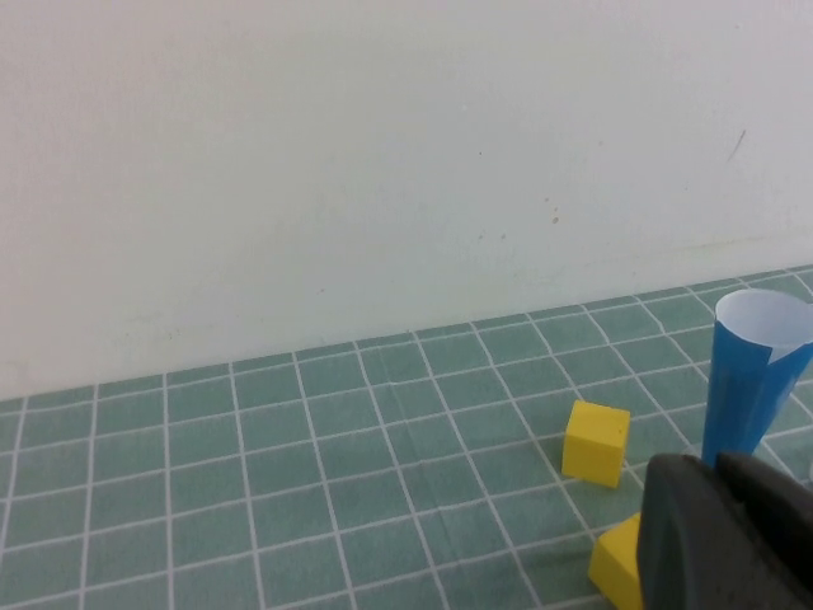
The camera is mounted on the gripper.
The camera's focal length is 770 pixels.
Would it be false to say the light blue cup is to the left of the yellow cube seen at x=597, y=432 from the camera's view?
yes

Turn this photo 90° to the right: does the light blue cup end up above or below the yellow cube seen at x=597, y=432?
below

